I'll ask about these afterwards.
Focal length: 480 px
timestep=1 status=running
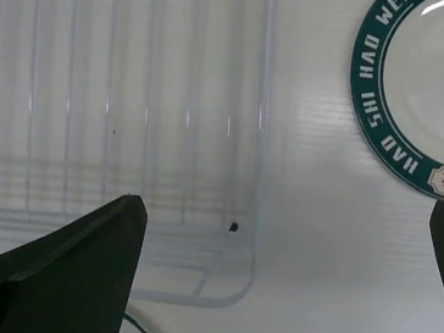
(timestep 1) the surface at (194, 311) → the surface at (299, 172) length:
13.1 cm
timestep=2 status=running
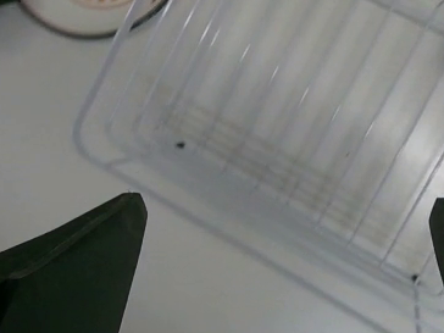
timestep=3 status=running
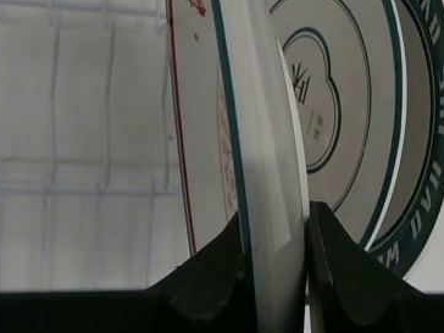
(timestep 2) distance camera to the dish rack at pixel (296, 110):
40.8 cm
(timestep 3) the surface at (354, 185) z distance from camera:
18.3 cm
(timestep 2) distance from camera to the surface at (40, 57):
48.2 cm
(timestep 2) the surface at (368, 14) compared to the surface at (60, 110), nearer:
the surface at (368, 14)
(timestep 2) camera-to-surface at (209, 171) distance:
43.6 cm
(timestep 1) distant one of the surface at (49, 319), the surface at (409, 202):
the surface at (409, 202)
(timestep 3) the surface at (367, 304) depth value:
6.9 cm
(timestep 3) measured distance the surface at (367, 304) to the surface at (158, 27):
27.2 cm
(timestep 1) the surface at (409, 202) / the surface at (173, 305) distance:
19.1 cm
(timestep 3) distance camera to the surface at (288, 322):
10.1 cm
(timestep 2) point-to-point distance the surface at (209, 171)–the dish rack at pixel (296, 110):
9.6 cm
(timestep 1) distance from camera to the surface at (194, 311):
37.2 cm
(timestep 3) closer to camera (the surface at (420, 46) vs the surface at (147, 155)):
the surface at (420, 46)
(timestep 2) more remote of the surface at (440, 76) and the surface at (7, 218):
the surface at (7, 218)
